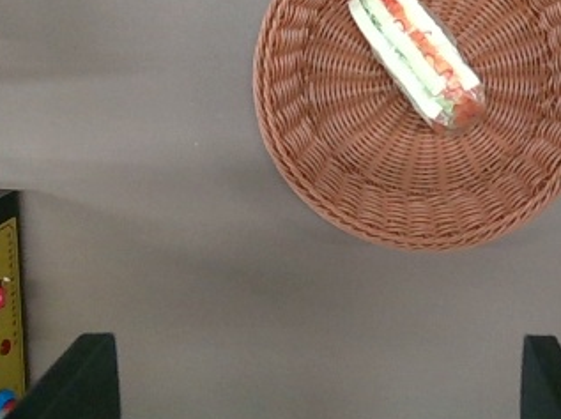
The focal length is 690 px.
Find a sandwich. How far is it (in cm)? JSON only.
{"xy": [416, 52], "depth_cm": 52.4}
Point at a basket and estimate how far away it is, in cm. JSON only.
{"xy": [321, 137], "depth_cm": 62.2}
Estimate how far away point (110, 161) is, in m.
0.643
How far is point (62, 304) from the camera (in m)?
0.667
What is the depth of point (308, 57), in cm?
60.9
